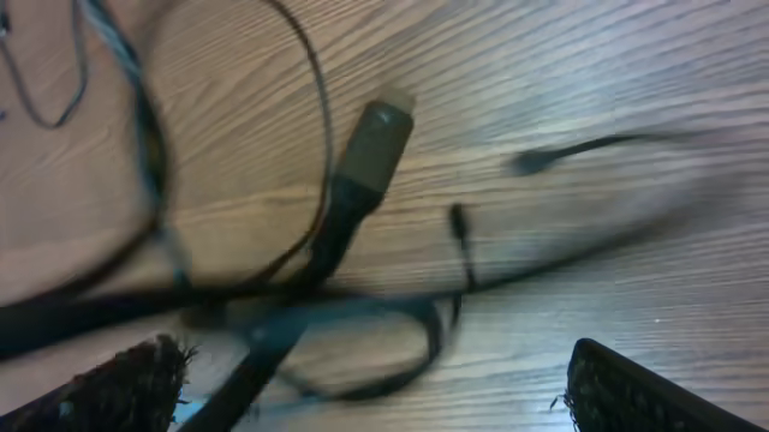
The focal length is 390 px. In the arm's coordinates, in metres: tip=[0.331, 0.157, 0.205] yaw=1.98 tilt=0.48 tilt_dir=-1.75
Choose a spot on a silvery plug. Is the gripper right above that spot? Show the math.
Silvery plug: at (379, 135)
Where the gripper would land: (497, 216)
Error right in the image ≈ -0.095 m
Error up in the image ≈ 0.060 m
Image right, in the arm's axes = (cos(yaw), sin(yaw)) = (cos(1.98), sin(1.98)) = (-0.398, 0.917)
Image up, in the arm's axes = (-sin(yaw), cos(yaw)) = (-0.917, -0.398)
Move = error right * image right + error up * image up = -0.095 * (-0.398, 0.917) + 0.060 * (-0.917, -0.398) = (-0.017, -0.111) m
New position = tip + move = (0.331, 0.157) + (-0.017, -0.111) = (0.314, 0.046) m
Distance to move = sqrt((-0.017)^2 + (-0.111)^2) = 0.112 m
Lined up (within 0.02 m)? 0.112 >= 0.02, so no
